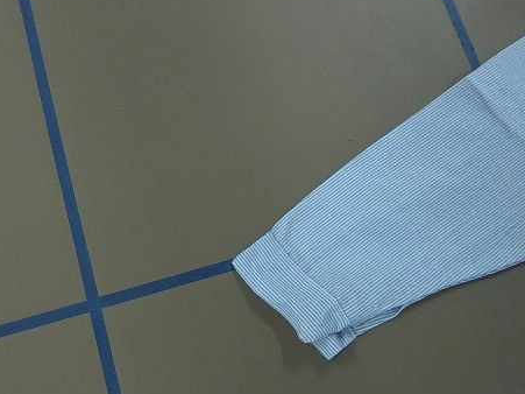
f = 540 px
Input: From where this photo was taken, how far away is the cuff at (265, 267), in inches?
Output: around 18.3 in
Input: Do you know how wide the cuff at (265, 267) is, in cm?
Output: around 3.9 cm
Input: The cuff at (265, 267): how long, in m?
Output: around 0.113 m
